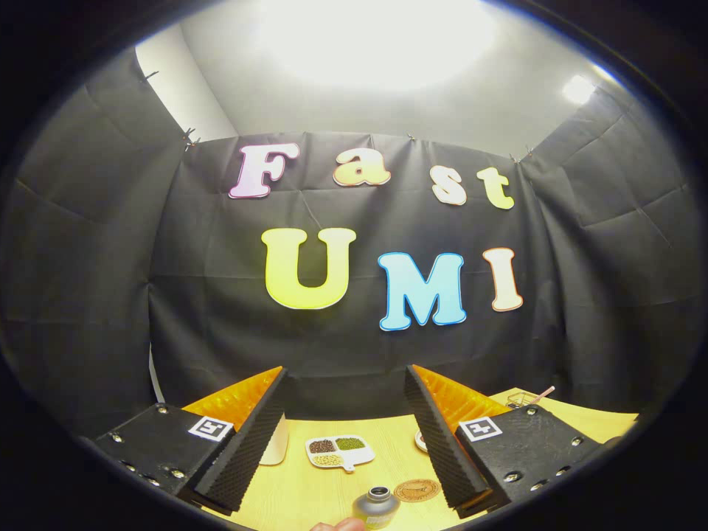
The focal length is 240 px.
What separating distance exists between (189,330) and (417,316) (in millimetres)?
750

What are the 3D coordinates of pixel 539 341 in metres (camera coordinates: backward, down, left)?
(-0.790, 0.378, -0.830)

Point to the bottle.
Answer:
(377, 506)

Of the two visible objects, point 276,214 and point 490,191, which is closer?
point 276,214

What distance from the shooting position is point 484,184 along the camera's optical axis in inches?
38.82

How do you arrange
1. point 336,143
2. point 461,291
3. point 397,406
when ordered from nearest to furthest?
1. point 397,406
2. point 461,291
3. point 336,143

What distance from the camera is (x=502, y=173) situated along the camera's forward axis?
1.045 meters

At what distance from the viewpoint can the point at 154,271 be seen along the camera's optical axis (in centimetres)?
64.1

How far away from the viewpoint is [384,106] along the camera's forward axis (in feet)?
3.714

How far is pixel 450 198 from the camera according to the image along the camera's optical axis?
0.918m

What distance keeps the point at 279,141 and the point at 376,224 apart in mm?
621

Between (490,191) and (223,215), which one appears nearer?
(223,215)

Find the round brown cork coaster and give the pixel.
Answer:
[417, 490]

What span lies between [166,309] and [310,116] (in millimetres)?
1399

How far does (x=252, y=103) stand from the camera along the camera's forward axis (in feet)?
3.456

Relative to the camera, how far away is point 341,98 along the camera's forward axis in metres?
1.077

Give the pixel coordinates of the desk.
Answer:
[300,487]

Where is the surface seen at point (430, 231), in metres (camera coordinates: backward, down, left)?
(-0.844, -0.142, -0.277)

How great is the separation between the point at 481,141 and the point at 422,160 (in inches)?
27.84

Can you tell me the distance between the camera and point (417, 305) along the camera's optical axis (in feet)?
2.467
